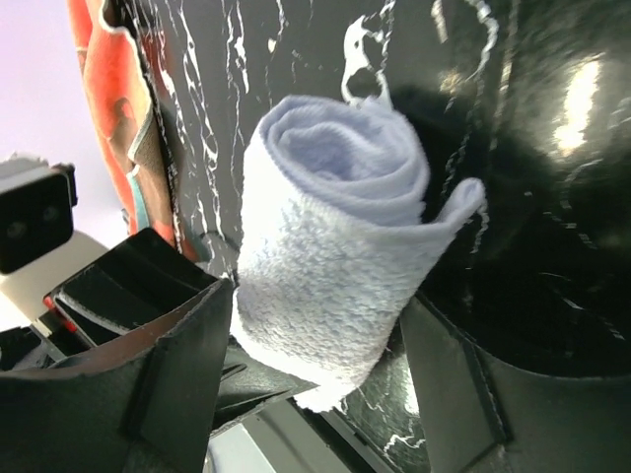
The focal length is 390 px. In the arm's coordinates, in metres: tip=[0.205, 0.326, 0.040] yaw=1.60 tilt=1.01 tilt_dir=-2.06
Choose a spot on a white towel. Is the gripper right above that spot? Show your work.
White towel: pixel (338, 250)
Going straight down, the gripper lands at: (314, 290)
Offset right in the picture ≈ 0.029 m
Offset up in the picture ≈ 0.032 m
Picture right, in the arm's axes = (cos(yaw), sin(yaw)) = (cos(1.60), sin(1.60)) = (-0.029, 1.000)
Picture up, in the arm's axes = (-sin(yaw), cos(yaw)) = (-1.000, -0.029)
Move = offset right × picture right + offset up × picture up = 0.029 × (-0.029, 1.000) + 0.032 × (-1.000, -0.029) = (-0.033, 0.028) m
New position = tip + move = (0.205, 0.326) + (-0.033, 0.028) = (0.172, 0.354) m
Length of the move = √((-0.033)² + 0.028²) = 0.043 m
Lined up (within 0.02 m)? 0.043 ≥ 0.02, so no
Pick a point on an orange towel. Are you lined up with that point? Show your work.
Orange towel: pixel (116, 91)
Going straight down, the gripper lands at: (314, 290)
Offset right in the picture ≈ -0.341 m
Offset up in the picture ≈ 0.055 m
Picture right, in the arm's axes = (cos(yaw), sin(yaw)) = (cos(1.60), sin(1.60)) = (-0.029, 1.000)
Picture up, in the arm's axes = (-sin(yaw), cos(yaw)) = (-1.000, -0.029)
Move = offset right × picture right + offset up × picture up = -0.341 × (-0.029, 1.000) + 0.055 × (-1.000, -0.029) = (-0.045, -0.343) m
New position = tip + move = (0.205, 0.326) + (-0.045, -0.343) = (0.160, -0.017) m
Length of the move = √((-0.045)² + (-0.343)²) = 0.346 m
Lined up (within 0.02 m)? 0.346 ≥ 0.02, so no
